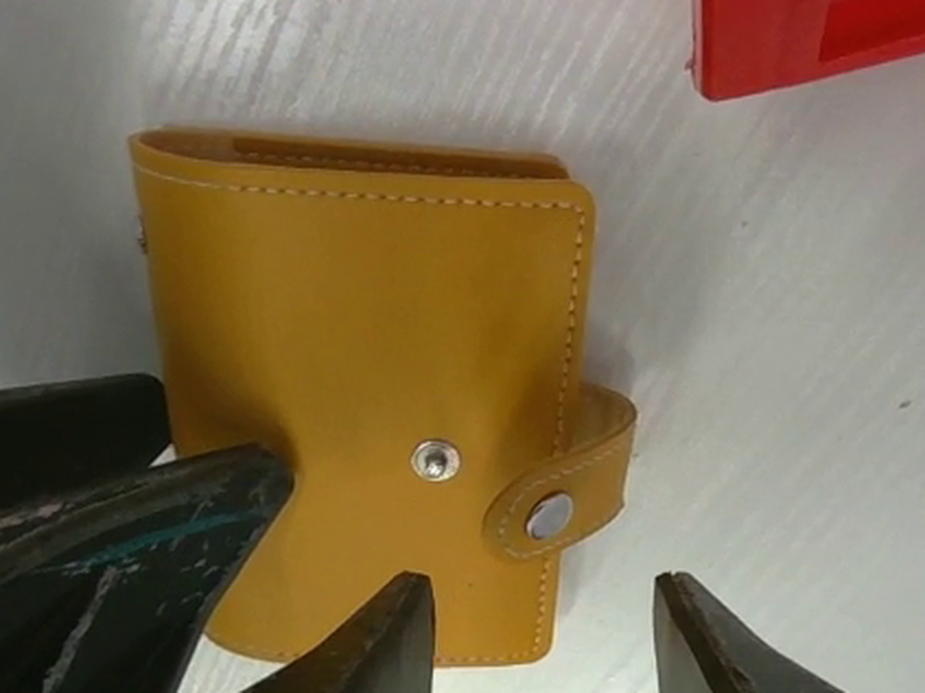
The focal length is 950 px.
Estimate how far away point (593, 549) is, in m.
0.207
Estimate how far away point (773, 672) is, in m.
0.100
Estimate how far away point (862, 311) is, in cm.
17.7
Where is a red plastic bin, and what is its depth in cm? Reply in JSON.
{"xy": [803, 16], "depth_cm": 11.1}
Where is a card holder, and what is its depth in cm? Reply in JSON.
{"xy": [366, 267], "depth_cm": 15.4}
